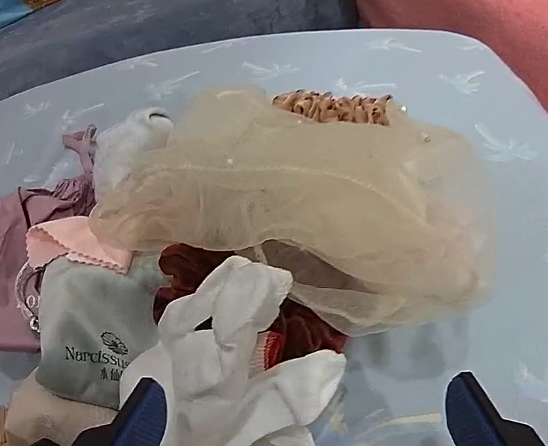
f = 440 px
1. How far is the surface at column 467, row 135 from me, looking through this camera? Use cm.
28.5
2. Find the distance between the grey printed pouch and the camera. Use cm.
17.2
